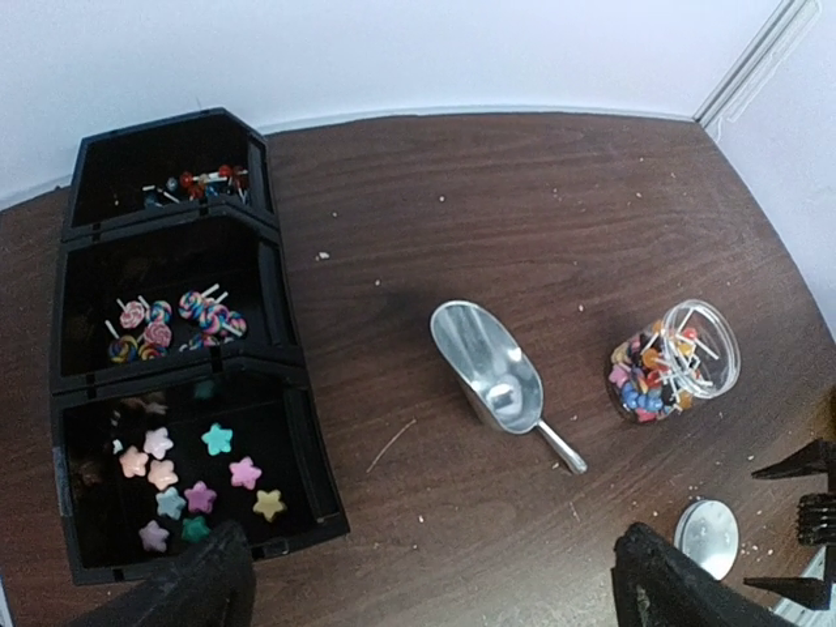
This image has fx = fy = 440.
Are my finger tips less than 200 mm off from the metal scoop?
=> No.
Figure out the distance from the fingertips to the round silver metal lid. Roughly is fine.
=> 401 mm.
